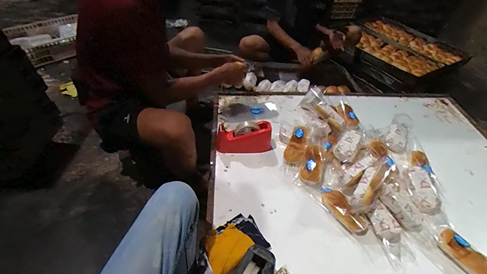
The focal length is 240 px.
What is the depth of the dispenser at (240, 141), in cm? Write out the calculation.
Edges: (216, 137), (271, 137)
Physical size ≈ 20.9 cm
Apparent size = 271 - 216 = 55 px
Distance = focal length * physical size / apparent size = 240 * 20.9 / 55 = 91.2 cm
